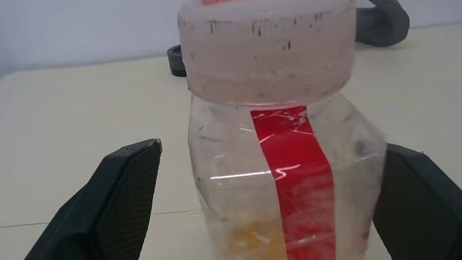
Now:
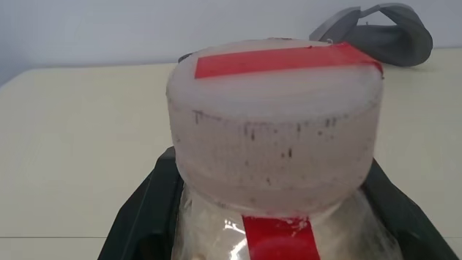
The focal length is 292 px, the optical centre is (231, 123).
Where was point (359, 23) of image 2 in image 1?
hidden
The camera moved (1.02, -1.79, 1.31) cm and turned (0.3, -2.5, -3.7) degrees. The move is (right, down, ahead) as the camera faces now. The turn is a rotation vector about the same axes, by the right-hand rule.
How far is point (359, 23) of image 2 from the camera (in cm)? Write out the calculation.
Match in image 1: hidden, so can't triangulate
Depth by eye ~ 41.8 cm
